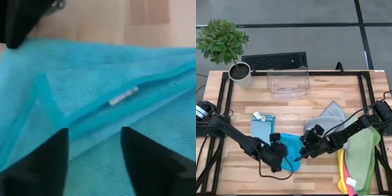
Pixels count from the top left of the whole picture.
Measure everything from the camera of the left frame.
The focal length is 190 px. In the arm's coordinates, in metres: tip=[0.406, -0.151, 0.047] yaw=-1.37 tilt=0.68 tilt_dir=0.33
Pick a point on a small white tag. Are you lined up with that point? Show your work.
Small white tag: pixel (122, 96)
Where the gripper would land if lowered vertically: (94, 142)
Gap right in the picture ≈ 0.022 m
Gap up in the picture ≈ 0.031 m
Picture right, in the arm's axes = (cos(yaw), sin(yaw)) = (cos(-1.37), sin(-1.37)) = (0.199, -0.980)
Picture up, in the arm's axes = (-sin(yaw), cos(yaw)) = (0.980, 0.199)
Move = gap right × picture right + gap up × picture up = 0.022 × (0.199, -0.980) + 0.031 × (0.980, 0.199) = (0.035, -0.015) m
New position = tip + move = (0.406, -0.151) + (0.035, -0.015) = (0.441, -0.166) m
Length of the move = √(0.035² + (-0.015)²) = 0.038 m
Lined up (within 0.02 m)? 0.038 ≥ 0.02, so no
